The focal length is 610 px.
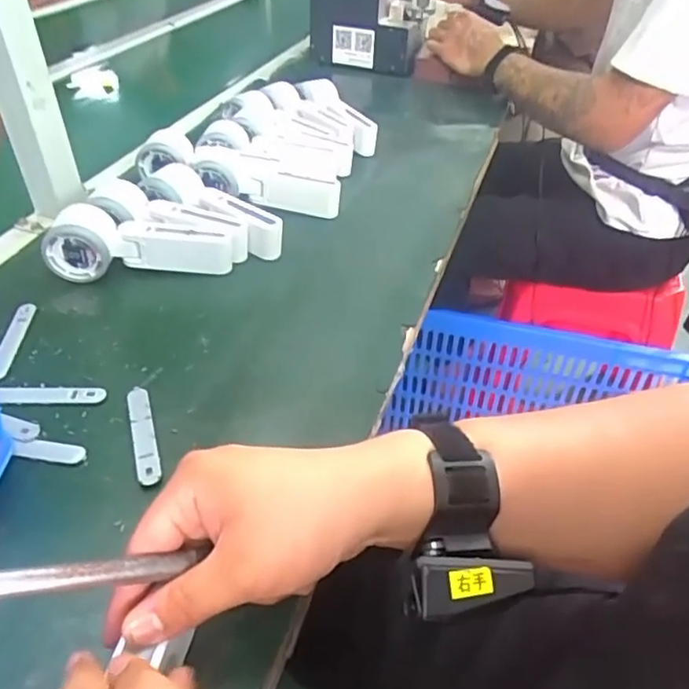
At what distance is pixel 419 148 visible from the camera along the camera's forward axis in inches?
33.19

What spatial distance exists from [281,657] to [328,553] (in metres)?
0.087

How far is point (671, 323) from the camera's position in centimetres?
107.9

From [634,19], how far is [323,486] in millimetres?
814

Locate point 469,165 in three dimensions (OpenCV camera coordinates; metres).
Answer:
(0.162, -0.233, 0.795)

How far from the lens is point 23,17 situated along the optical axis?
540 millimetres

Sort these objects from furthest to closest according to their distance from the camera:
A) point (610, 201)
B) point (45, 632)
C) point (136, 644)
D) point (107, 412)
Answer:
1. point (610, 201)
2. point (107, 412)
3. point (45, 632)
4. point (136, 644)

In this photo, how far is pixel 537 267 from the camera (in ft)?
3.332

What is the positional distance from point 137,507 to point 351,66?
3.008 ft

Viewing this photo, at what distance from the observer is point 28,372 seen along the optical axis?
48.0 centimetres

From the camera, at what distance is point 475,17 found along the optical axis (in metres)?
0.995

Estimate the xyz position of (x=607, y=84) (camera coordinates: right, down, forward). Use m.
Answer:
(0.345, -0.341, 0.804)

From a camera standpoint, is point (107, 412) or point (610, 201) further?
point (610, 201)

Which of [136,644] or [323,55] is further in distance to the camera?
[323,55]

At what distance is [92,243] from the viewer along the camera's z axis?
55.1 cm

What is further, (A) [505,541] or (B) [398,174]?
(B) [398,174]

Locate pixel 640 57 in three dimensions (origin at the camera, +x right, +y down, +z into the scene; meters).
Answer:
(0.380, -0.368, 0.787)

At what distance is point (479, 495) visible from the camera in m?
0.303

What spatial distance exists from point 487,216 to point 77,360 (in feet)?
2.328

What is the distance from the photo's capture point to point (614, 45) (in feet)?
2.806

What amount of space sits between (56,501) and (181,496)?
154 mm

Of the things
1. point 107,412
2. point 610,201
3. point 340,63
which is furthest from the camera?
point 340,63

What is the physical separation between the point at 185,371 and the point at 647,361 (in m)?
0.840
